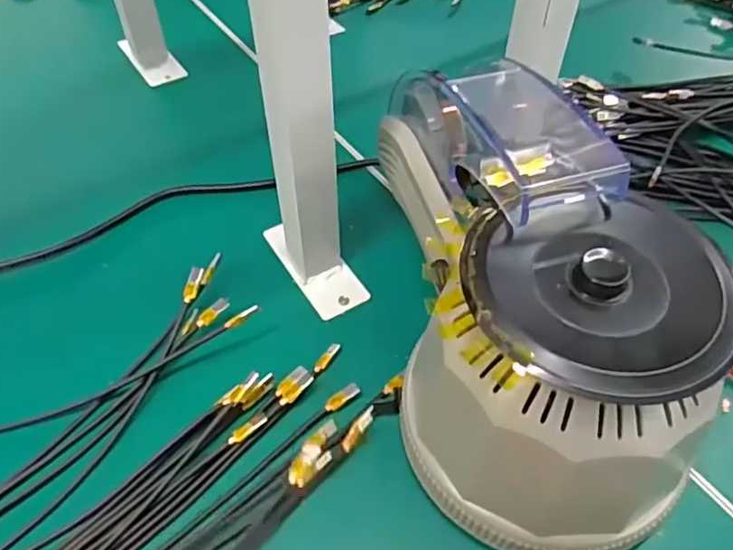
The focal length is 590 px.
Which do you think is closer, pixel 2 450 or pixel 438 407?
pixel 438 407

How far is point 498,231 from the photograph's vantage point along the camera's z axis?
0.27m

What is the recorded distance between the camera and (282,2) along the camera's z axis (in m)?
0.28

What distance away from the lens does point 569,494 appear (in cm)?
27.9

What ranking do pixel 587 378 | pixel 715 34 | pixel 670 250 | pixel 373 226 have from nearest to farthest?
pixel 587 378 < pixel 670 250 < pixel 373 226 < pixel 715 34

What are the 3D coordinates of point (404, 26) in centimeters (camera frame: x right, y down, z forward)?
(4.5, -28.9, 68.8)

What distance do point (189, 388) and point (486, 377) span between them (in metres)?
0.21

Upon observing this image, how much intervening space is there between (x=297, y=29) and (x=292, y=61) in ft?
0.06

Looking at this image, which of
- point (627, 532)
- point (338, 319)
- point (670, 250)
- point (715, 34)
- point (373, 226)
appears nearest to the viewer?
point (670, 250)

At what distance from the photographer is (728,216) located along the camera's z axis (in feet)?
1.48

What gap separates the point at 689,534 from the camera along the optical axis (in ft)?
1.11

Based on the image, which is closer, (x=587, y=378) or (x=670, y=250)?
(x=587, y=378)

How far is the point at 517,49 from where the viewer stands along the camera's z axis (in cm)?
40.9

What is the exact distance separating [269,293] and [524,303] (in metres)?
0.23

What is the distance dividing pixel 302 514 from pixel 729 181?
41.0 centimetres

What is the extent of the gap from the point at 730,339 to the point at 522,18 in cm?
26.5

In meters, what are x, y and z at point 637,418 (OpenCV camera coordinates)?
(0.111, 0.059, 0.240)

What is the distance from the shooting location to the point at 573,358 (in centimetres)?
22.8

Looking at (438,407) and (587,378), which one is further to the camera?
(438,407)

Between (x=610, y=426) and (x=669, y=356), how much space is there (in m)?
0.04

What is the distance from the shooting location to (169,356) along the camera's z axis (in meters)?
0.39

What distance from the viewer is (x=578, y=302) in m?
0.25

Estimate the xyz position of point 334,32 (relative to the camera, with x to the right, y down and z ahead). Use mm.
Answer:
(-36, -277, 677)
